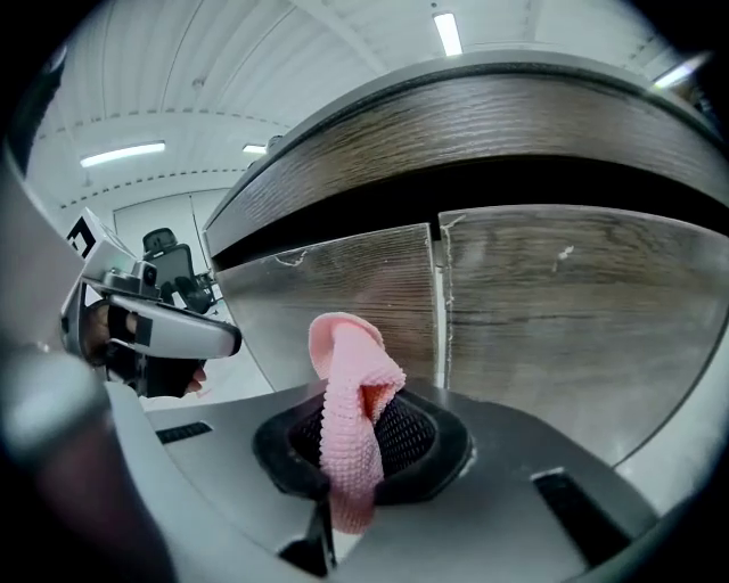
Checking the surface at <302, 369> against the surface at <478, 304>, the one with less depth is the surface at <478, 304>.
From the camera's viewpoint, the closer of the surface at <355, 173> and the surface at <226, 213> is the surface at <355, 173>.
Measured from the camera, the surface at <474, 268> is 0.090 metres away.
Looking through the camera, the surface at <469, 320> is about 0.102 metres away.
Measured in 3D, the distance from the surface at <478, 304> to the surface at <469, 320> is 0.013 metres.
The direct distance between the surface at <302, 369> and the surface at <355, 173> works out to 0.249 metres.
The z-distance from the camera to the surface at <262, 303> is 0.212 metres.
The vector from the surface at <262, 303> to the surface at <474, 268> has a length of 0.238 metres.
